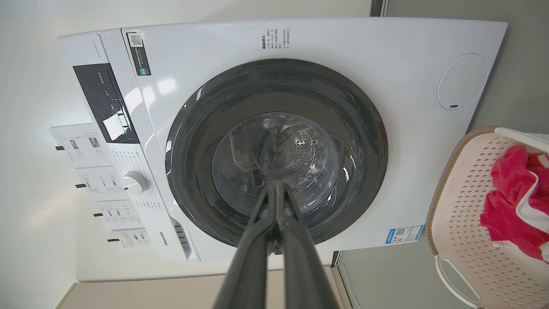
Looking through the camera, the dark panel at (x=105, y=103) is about 39.7 cm away.
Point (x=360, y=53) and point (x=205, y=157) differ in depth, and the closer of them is point (x=360, y=53).
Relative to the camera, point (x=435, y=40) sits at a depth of 34.4 cm.
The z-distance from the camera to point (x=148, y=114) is 40.4 cm.
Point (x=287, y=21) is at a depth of 32.6 cm.
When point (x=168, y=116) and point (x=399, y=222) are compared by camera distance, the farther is point (x=399, y=222).
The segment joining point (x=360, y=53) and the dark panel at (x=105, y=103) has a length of 47.4 cm.
